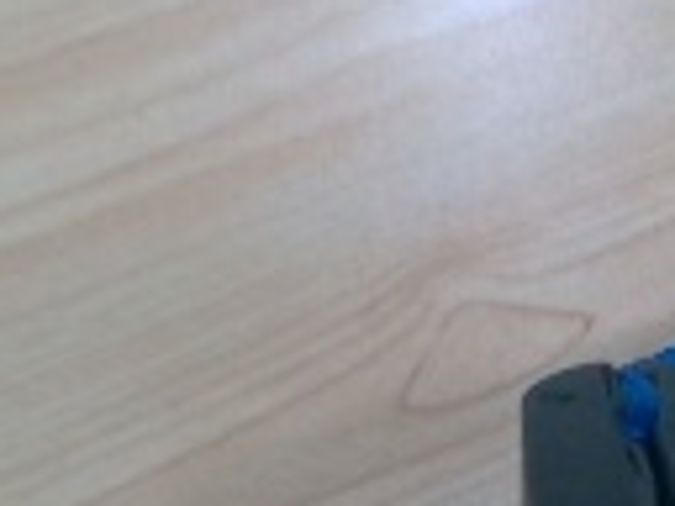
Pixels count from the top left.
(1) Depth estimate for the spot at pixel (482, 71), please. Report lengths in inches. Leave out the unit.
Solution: 8
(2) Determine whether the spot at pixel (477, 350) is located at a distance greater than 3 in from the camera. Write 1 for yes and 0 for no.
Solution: 1
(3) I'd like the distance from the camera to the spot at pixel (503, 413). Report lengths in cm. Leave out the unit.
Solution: 15
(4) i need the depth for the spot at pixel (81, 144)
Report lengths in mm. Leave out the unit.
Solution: 187
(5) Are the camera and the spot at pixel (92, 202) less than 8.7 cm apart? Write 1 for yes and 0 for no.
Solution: 0
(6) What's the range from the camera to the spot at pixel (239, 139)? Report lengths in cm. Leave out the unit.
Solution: 19
